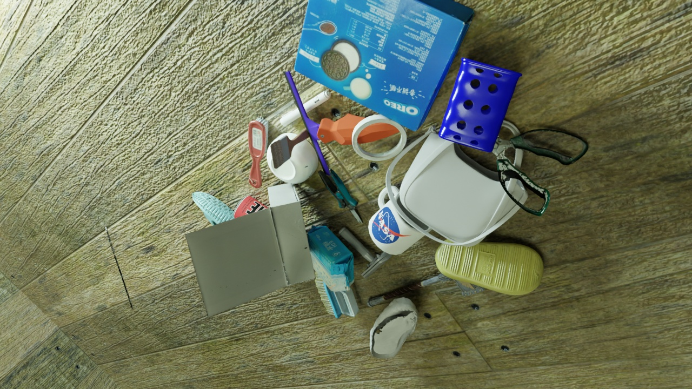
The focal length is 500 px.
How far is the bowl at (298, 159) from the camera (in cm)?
99.9
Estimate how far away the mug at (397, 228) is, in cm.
94.0
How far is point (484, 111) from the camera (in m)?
0.673
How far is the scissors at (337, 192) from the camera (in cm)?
100.4
